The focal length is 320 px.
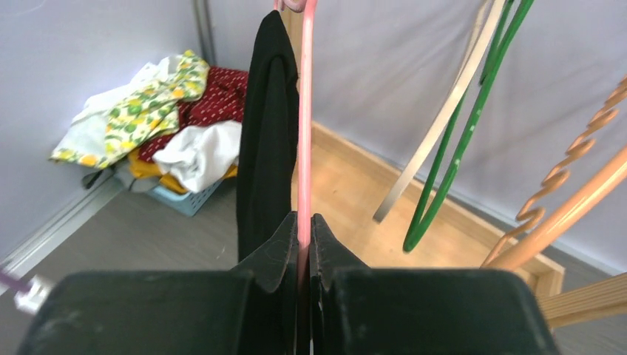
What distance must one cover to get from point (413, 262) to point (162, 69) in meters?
0.630

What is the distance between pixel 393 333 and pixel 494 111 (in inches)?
25.25

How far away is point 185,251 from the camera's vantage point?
573 millimetres

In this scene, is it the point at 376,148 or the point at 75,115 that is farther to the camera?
the point at 376,148

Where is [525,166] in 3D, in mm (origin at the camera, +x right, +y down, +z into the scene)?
(417, -28, 612)

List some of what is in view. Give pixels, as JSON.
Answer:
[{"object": "black skirt", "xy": [266, 133]}, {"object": "pink hanger", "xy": [304, 111]}]

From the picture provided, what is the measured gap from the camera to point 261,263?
0.283ft

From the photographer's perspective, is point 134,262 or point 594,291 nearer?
point 594,291

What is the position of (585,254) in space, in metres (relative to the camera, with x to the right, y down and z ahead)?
(0.586, 0.156, 0.671)

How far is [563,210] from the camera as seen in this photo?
17.8 centimetres

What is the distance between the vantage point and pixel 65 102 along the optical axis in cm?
53.8

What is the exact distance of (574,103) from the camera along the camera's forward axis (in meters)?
0.497

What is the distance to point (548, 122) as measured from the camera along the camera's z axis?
0.534 metres

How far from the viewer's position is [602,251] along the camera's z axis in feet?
2.153

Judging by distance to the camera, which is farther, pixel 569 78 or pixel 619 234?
pixel 619 234

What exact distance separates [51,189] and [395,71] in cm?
68.3

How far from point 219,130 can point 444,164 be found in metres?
0.481

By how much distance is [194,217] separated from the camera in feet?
2.008
